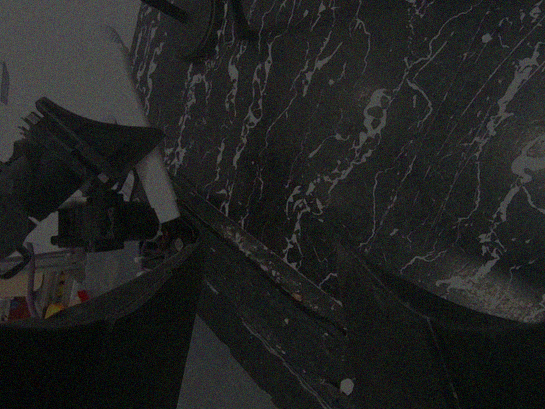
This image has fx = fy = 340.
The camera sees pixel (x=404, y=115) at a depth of 11.5 in.
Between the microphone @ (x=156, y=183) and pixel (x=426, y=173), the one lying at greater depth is the microphone @ (x=156, y=183).
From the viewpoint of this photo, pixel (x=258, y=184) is 16.0 in away.
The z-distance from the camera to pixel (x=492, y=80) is 9.8 in.
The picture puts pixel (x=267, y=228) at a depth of 15.6 in.
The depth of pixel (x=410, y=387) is 2.8 in.
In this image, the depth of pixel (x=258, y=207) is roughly 16.0 in.
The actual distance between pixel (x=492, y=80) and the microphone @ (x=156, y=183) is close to 13.1 in.
